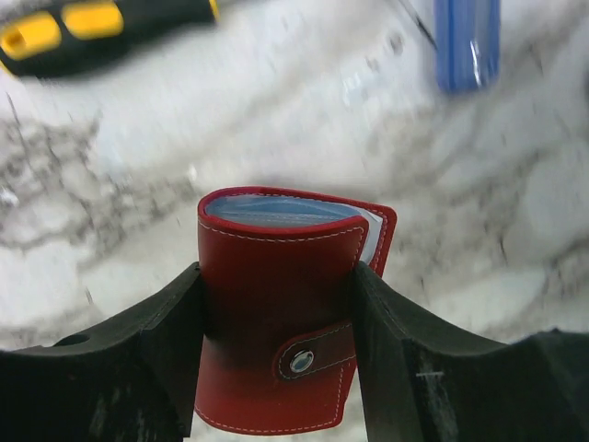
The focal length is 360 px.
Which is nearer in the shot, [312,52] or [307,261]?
[307,261]

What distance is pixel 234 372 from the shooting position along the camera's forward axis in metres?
0.13

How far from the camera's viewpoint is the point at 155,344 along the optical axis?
0.265ft

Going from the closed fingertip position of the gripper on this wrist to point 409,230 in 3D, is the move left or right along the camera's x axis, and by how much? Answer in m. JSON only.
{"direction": "right", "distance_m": 0.058}

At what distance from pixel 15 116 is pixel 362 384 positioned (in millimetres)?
178

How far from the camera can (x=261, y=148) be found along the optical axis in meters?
0.16

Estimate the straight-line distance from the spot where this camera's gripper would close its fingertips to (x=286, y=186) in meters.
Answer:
0.04

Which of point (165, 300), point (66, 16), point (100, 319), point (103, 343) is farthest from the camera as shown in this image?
point (100, 319)

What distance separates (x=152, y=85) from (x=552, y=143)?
0.581 feet

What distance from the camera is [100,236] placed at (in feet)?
0.54

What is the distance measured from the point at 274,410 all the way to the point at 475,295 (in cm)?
10.7

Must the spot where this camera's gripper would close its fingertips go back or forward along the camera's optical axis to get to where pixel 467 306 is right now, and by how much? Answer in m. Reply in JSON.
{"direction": "forward", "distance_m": 0.025}

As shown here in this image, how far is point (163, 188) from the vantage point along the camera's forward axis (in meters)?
0.16

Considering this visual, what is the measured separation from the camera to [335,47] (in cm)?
15.0

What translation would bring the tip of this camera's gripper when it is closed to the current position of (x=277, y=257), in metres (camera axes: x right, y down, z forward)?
(-0.001, -0.009, -0.033)

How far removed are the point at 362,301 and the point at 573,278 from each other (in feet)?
0.42

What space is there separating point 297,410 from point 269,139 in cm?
11.1

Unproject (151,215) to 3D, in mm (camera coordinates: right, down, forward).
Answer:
(-66, -4, 163)

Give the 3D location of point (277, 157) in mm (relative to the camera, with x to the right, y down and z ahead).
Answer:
(-9, -29, 159)

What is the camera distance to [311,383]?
0.456ft

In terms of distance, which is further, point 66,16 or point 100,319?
point 100,319

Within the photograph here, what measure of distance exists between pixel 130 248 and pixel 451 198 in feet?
0.49

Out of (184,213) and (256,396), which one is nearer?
(256,396)

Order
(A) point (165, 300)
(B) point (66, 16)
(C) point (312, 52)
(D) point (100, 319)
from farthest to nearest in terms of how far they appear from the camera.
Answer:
(D) point (100, 319) > (C) point (312, 52) > (B) point (66, 16) > (A) point (165, 300)

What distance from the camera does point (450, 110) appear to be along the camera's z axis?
0.511 ft

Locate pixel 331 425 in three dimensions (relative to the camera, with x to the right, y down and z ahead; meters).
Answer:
(0.015, 0.085, 0.151)

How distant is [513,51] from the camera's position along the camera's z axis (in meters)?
0.15
